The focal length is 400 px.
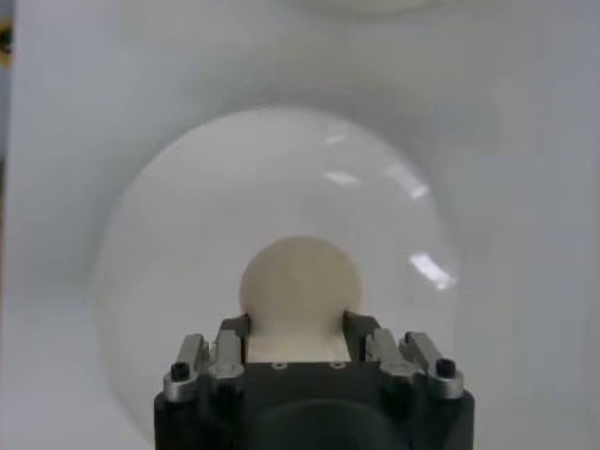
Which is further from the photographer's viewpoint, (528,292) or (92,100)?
(528,292)

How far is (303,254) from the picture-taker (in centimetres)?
23.9

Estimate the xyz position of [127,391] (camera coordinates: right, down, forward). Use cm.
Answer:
(-13.6, 13.1, 30.7)

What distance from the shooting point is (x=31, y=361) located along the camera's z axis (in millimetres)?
297

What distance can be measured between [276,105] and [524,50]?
0.28 meters

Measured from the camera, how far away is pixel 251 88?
0.35m

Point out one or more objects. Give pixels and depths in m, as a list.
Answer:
- bun [301,295]: 0.234 m

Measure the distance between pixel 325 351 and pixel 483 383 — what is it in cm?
26.9

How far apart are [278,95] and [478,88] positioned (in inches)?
8.25

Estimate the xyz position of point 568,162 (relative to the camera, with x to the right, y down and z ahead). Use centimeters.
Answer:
(29.0, -6.8, 44.8)

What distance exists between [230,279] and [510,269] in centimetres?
29.0

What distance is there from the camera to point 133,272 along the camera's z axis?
1.011 ft

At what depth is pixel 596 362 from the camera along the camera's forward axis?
45.9cm

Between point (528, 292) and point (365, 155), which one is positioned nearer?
point (365, 155)

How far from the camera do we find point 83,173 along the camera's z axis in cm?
31.0

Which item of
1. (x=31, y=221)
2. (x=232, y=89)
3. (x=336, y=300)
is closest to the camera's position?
(x=336, y=300)

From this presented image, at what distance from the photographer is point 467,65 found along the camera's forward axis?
412 mm

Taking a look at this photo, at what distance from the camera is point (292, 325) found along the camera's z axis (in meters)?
0.23
